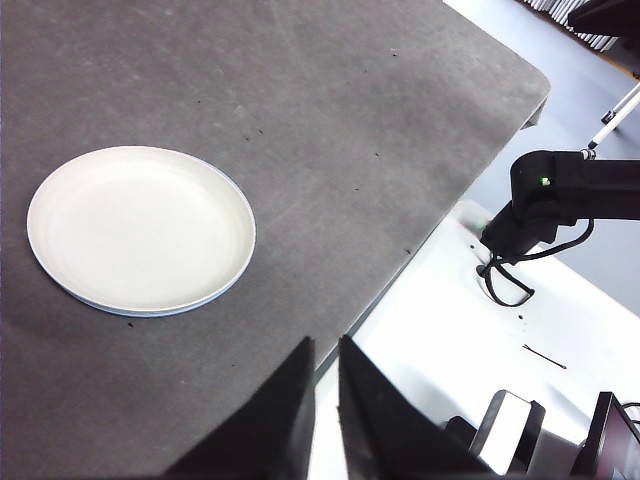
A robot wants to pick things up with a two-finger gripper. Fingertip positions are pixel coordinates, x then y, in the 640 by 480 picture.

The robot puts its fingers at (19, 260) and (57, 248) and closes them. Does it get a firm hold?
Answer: Yes

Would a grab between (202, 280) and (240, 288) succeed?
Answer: No

